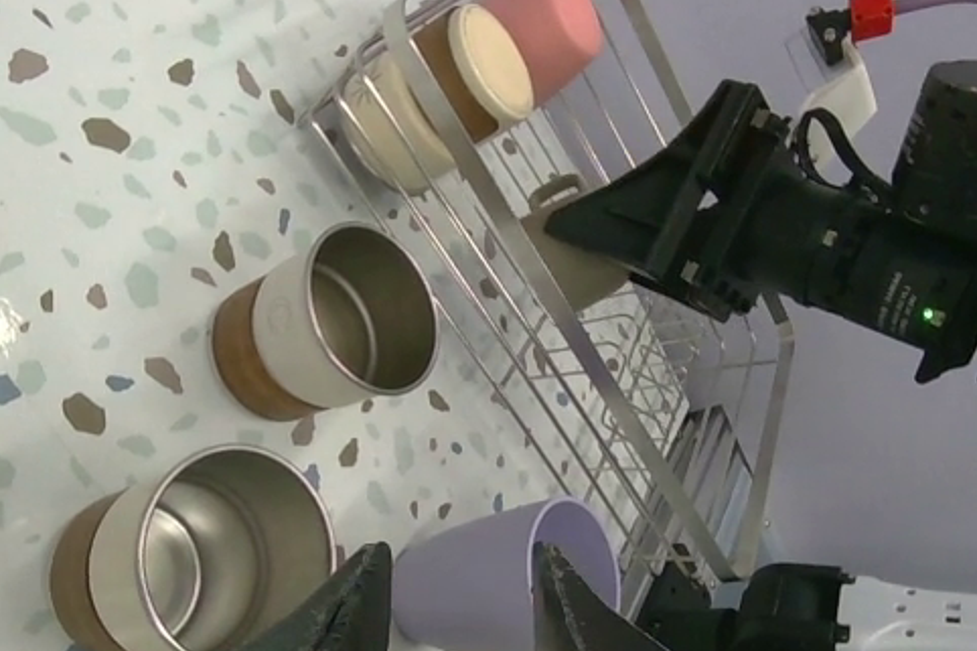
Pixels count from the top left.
How big is the mug at (x=343, y=333) along its longest side in mm? A rough figure will do.
around 102 millimetres
Estimate the distance between the camera and the pink cup. Use mm. A rough figure will do.
around 424 millimetres
What's the minimum gripper opening that fits around the mug at (x=343, y=333) in mm? A rough figure will do.
around 66 millimetres
What distance separates the mug at (x=343, y=333) from the camera in mm? A rough figure will do.
around 398 millimetres
